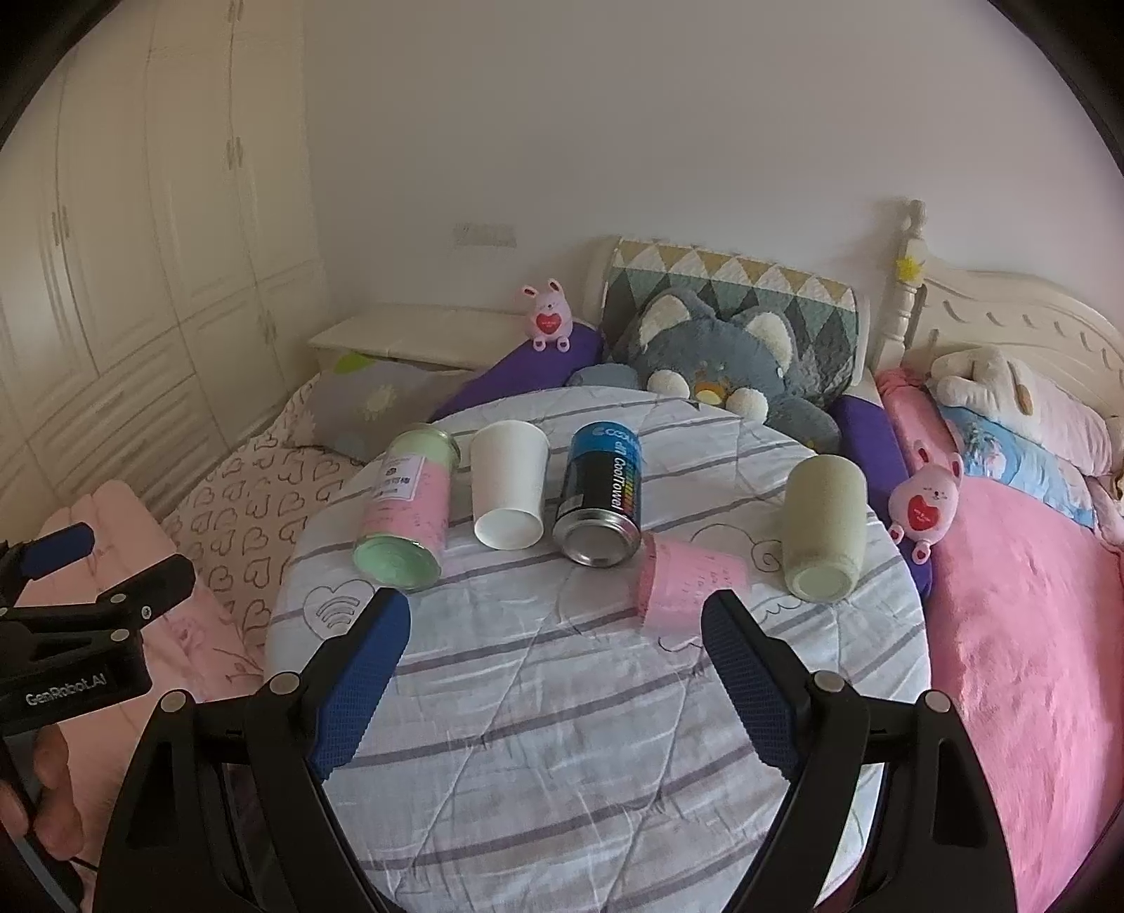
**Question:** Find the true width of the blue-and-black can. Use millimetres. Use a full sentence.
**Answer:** From the image, the width of the blue-and-black can is estimated at 58 mm.

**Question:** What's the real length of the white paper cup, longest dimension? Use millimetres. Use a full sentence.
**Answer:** Measured along its longest side, the white paper cup is about 104 mm.

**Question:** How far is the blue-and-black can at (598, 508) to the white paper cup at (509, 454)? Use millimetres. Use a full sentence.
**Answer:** In the real scene, the blue-and-black can at (598, 508) and the white paper cup at (509, 454) are separated by 87 mm, point to point.

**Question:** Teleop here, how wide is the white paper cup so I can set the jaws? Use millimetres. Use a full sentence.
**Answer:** To grasp the white paper cup, the gripper must open about 55 mm.

